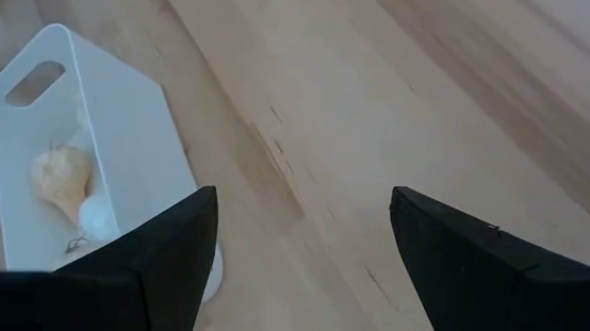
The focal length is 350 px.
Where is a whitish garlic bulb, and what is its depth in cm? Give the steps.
Pixel: (63, 166)
Edge pixels: (51, 203), (69, 147)
Size in the image = sqrt((69 - 51)^2 + (203 - 147)^2) = 59 px
True size ≈ 4.7 cm
Depth = focal length * true size / size in the image = 350 * 4.7 / 59 = 27.9 cm
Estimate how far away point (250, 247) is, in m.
0.219
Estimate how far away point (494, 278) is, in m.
0.063
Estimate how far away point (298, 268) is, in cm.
20.2
